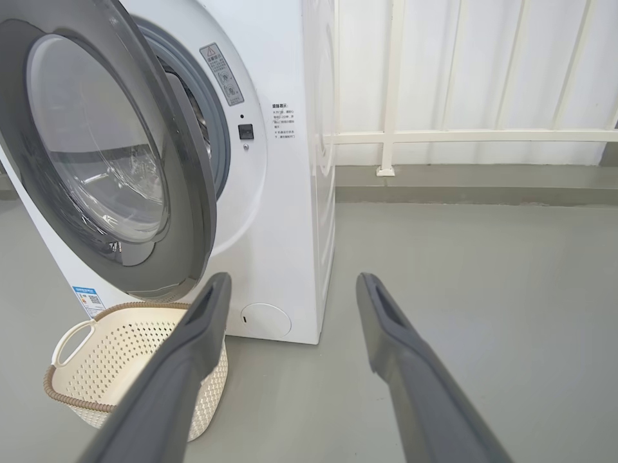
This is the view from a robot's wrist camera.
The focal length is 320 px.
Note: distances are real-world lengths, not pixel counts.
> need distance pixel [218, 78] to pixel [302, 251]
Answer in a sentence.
Pixel [302, 251] lies at a distance from pixel [218, 78] of about 0.290 m.
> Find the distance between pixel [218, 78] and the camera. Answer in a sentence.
Pixel [218, 78] lies at roughly 0.422 m from the camera.
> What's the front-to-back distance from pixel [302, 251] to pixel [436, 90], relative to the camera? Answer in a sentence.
The depth gap between pixel [302, 251] and the farther pixel [436, 90] is 0.647 m.
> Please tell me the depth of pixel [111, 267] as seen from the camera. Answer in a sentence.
The depth of pixel [111, 267] is 0.522 m.
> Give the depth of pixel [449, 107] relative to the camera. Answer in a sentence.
In this image, the depth of pixel [449, 107] is roughly 1.189 m.
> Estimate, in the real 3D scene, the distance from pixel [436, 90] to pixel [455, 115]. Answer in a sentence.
The actual distance between pixel [436, 90] and pixel [455, 115] is close to 0.121 m.
